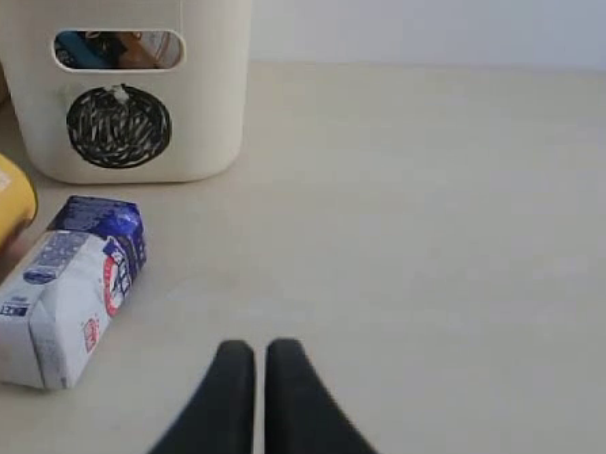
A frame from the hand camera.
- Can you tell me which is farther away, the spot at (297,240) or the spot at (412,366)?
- the spot at (297,240)
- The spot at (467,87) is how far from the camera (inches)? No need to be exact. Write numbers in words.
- twenty-five inches
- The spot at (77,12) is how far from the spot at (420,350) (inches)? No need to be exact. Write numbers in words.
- eleven inches
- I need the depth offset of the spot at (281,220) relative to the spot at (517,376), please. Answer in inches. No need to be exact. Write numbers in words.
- four inches
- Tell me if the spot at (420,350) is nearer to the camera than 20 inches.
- yes
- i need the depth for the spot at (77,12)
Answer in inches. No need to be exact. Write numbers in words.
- fifteen inches
